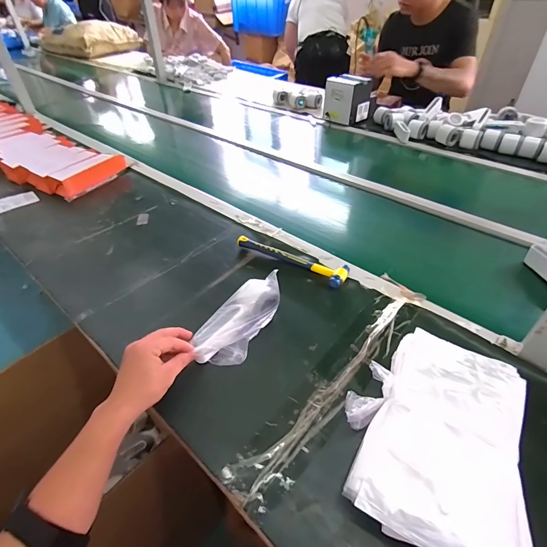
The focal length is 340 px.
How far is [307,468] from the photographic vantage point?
405 mm

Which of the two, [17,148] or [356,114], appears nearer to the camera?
[17,148]

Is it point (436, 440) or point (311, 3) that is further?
point (311, 3)

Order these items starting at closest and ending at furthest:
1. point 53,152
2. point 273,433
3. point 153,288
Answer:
point 273,433 < point 153,288 < point 53,152

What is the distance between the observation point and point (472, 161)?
3.519 feet

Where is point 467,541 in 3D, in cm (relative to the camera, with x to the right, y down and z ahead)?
(18.2, 25.2, 31.5)

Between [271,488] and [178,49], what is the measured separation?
2.633 meters

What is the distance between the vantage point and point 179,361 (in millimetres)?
468

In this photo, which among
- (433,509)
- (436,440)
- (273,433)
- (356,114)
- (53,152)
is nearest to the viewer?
(433,509)

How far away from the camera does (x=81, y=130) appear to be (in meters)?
1.395

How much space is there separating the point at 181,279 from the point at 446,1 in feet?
4.970

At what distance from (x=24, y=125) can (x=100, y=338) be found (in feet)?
3.432

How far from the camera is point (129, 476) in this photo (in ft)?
1.798

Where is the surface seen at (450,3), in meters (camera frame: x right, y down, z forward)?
(0.692, -1.053, 1.307)

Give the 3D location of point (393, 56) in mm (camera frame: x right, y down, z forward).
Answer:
(442, -796, 1232)

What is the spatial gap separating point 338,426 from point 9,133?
1.373 meters

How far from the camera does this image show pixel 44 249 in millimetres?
749

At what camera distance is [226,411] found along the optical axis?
52.2 centimetres

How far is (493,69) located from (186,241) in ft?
8.406

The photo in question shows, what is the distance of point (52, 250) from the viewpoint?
2.452ft

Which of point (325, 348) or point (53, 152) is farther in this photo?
point (53, 152)

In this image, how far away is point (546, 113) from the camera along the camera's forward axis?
1.826 metres

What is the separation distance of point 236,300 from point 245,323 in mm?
41
